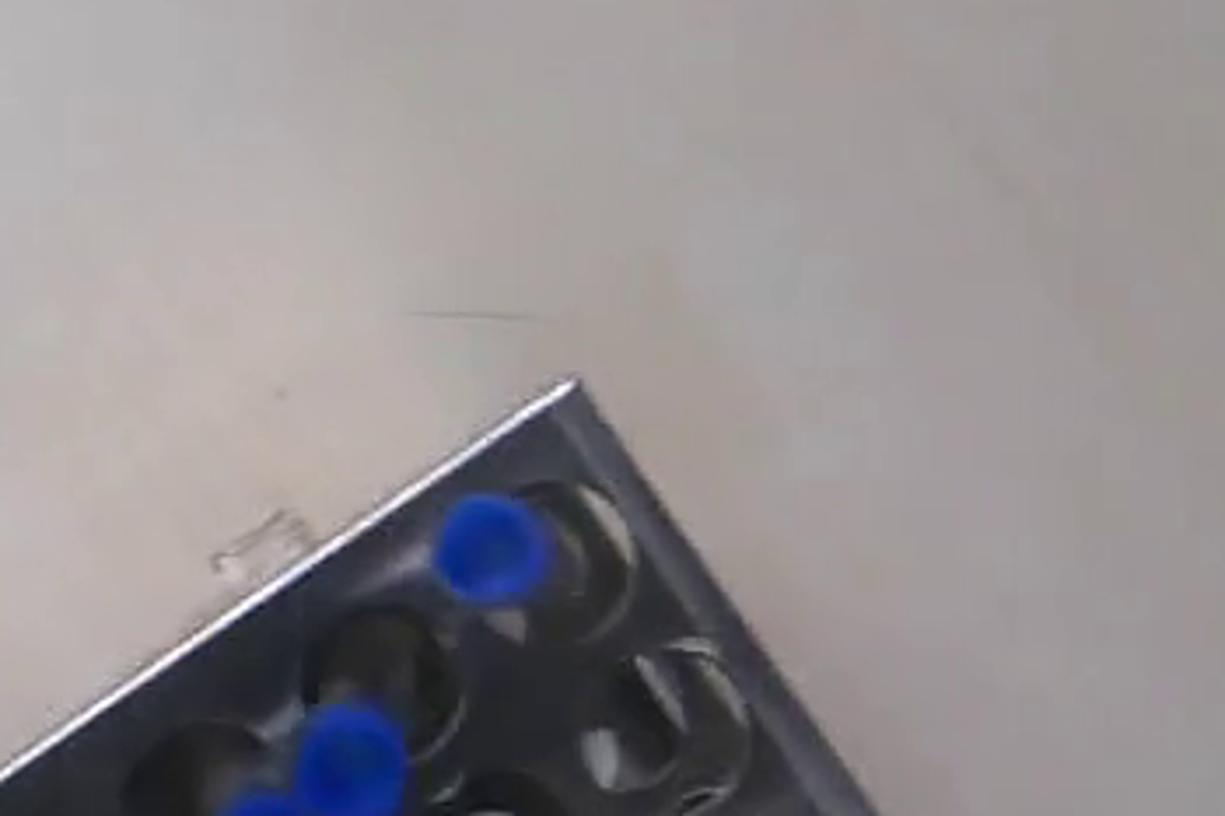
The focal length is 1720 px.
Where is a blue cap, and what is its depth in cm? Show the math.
Position in the image: (344, 747)
Endpoints: (295, 765), (404, 765)
Size in the image = 404 - 295 = 109 px
Real size ≈ 1.1 cm
Distance from the camera = focal length * real size / size in the image = 1720 * 1.1 / 109 = 17.4 cm
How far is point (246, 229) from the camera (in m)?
0.305
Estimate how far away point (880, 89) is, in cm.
31.5
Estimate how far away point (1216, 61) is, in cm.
32.0
